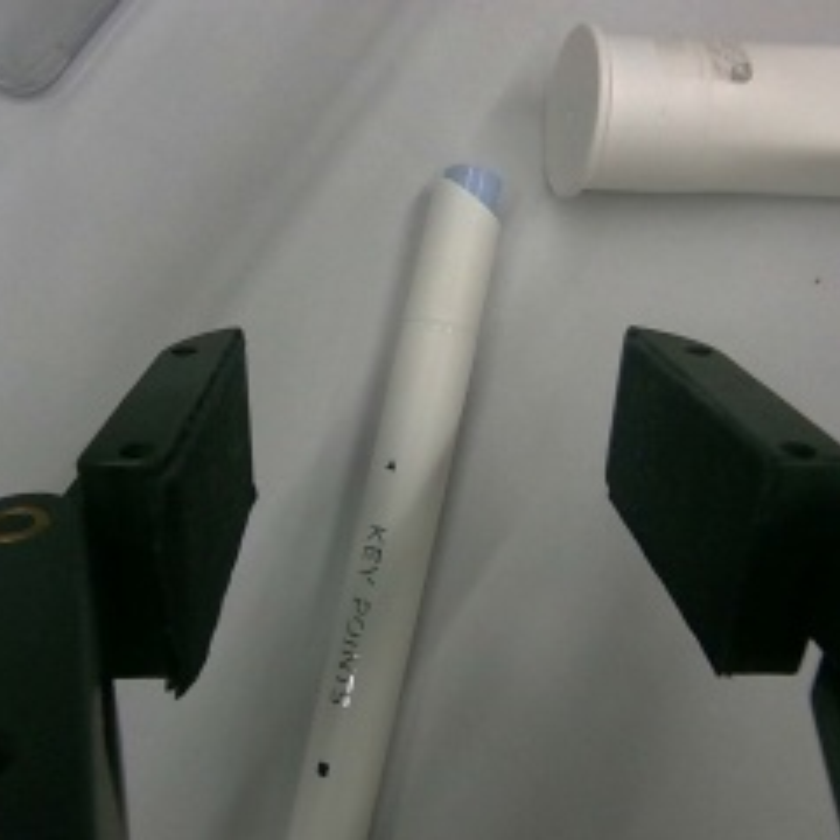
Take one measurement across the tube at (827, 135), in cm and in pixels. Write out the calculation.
Physical size ≈ 2.4 cm
Edges: (826, 196), (829, 45)
Size in the image = √((829 - 826)² + (196 - 45)²) = 151 px
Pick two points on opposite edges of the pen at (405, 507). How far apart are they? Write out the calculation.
Physical size ≈ 1.3 cm
Edges: (361, 498), (440, 515)
Size in the image = √((440 - 361)² + (515 - 498)²) = 81 px
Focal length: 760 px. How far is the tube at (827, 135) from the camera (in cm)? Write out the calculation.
Depth = focal length × physical size / size in the image = 760 × 2.4 / 151 = 12.1 cm
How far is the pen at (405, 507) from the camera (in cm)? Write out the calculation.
Depth = focal length × physical size / size in the image = 760 × 1.3 / 81 = 12.2 cm
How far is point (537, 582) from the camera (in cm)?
13.3
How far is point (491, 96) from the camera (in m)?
0.141
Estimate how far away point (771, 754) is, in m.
0.133
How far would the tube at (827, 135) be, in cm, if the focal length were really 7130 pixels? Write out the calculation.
Depth = focal length × physical size / size in the image = 7130 × 2.4 / 151 = 113.3 cm
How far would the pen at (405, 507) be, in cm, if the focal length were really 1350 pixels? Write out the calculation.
Depth = focal length × physical size / size in the image = 1350 × 1.3 / 81 = 21.7 cm
